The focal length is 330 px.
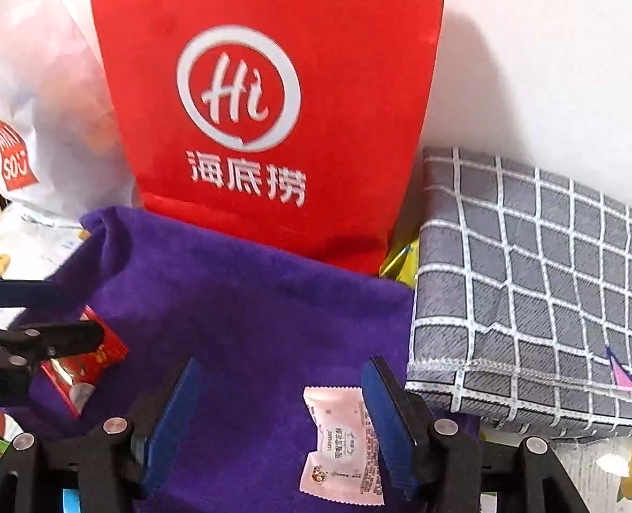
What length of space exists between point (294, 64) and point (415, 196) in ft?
0.556

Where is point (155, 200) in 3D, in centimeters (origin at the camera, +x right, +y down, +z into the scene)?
(-14.5, -5.3, 27.3)

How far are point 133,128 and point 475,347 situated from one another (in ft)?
0.955

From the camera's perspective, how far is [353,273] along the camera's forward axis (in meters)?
0.242

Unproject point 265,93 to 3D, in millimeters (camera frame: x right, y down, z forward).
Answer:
(-28, -96, 176)

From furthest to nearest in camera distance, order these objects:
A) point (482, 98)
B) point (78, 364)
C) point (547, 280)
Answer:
point (482, 98), point (547, 280), point (78, 364)

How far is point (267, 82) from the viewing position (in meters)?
0.170

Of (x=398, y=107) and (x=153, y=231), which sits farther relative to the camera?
(x=153, y=231)

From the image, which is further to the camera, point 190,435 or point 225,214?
point 225,214

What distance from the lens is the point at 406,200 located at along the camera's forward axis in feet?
0.946

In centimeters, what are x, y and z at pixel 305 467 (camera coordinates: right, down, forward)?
(-0.3, 11.9, 16.0)

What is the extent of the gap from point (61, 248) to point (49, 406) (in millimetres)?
187

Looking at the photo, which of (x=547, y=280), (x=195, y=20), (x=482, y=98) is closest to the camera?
(x=195, y=20)

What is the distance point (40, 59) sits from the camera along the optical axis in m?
0.166

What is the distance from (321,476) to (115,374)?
16.1cm

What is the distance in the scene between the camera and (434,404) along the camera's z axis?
0.553ft

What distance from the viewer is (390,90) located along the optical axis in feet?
0.523

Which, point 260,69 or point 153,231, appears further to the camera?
point 153,231

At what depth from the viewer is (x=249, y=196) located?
239 millimetres

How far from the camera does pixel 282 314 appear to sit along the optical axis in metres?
0.249

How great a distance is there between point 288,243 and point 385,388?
18.0cm

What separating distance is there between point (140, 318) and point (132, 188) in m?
0.142

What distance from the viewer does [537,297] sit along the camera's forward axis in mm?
212
